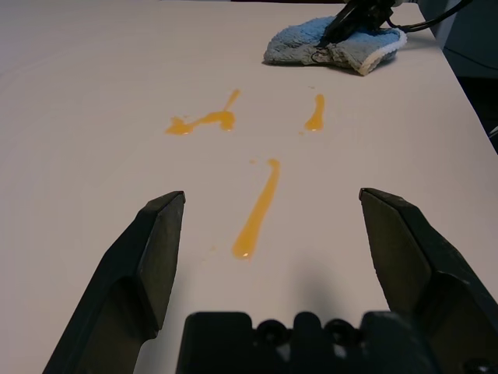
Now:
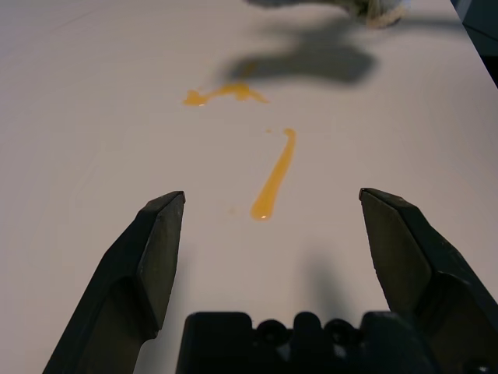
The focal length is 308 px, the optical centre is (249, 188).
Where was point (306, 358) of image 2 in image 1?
on the gripper
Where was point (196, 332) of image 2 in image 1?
on the gripper
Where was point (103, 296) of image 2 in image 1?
on the gripper
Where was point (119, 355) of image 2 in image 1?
on the gripper
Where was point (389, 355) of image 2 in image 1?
on the gripper
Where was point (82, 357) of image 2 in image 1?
on the gripper
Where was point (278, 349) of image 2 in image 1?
on the gripper
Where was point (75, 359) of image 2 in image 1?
on the gripper
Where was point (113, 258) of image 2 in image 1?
on the gripper
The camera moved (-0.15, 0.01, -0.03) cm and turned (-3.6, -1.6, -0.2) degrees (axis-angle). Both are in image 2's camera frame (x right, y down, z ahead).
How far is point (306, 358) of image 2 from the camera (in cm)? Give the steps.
In image 1: it moves with the camera, so can't triangulate
Estimated depth ≈ 6.0 cm
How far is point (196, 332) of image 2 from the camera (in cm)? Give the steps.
In image 1: it moves with the camera, so can't triangulate
Estimated depth ≈ 6.5 cm
